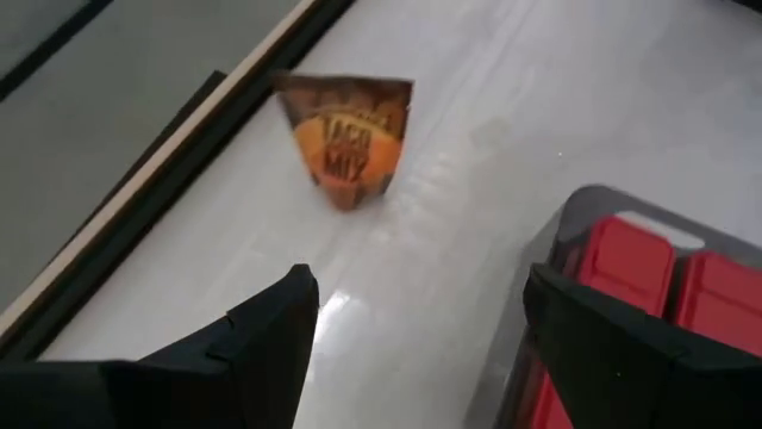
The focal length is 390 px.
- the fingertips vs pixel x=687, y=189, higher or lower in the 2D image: lower
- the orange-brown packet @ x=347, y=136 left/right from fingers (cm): 3.4 left
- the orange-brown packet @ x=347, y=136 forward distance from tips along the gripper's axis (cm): 14.4
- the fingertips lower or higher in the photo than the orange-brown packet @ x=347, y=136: lower
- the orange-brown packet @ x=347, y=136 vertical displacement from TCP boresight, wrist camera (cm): 2.2 up
